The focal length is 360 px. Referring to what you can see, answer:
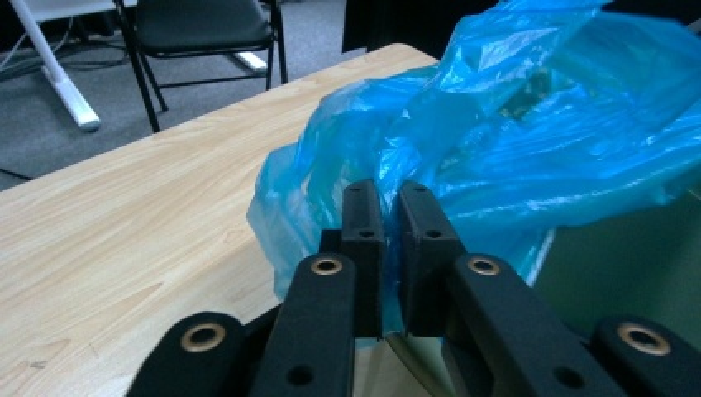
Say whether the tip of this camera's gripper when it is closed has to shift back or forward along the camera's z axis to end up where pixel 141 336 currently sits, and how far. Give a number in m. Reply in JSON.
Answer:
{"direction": "forward", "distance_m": 0.165}

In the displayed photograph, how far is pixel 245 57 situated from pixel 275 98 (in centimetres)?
132.8

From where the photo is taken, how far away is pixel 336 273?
6.9 centimetres

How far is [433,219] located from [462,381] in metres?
0.035

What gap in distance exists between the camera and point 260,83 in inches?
63.93

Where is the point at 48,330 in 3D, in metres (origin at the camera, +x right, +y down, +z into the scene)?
(-0.232, 0.101, 0.273)

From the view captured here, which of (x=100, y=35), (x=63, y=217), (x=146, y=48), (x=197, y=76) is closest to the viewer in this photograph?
(x=63, y=217)

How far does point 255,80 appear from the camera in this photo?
64.49 inches

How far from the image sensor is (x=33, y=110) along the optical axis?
137.0 centimetres

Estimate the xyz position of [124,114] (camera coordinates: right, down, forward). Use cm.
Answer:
(-88.9, -33.1, 140.4)

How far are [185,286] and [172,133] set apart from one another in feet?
0.724

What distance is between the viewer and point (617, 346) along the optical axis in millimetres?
55

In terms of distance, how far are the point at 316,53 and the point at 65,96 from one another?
111.4 cm

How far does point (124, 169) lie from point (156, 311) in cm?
18.4

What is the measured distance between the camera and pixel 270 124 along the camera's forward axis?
47.2 centimetres

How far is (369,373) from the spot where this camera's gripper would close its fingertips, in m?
0.211

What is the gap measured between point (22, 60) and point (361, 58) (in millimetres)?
1702

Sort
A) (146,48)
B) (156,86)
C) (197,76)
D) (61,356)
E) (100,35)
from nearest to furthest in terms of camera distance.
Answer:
(61,356) < (146,48) < (156,86) < (197,76) < (100,35)

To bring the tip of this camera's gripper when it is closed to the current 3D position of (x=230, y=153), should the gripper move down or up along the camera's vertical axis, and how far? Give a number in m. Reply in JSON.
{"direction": "up", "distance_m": 0.057}

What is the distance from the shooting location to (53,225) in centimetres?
33.5

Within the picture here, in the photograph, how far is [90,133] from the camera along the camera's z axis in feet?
4.306

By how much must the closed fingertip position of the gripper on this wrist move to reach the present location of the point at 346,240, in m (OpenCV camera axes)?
(-0.011, 0.007, -0.033)

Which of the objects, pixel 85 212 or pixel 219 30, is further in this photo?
pixel 219 30

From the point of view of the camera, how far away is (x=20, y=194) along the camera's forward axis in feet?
1.167

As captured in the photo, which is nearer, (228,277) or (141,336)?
(141,336)

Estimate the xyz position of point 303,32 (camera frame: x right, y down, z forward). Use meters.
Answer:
(-0.268, -0.947, 2.032)

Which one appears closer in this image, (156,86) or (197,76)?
(156,86)
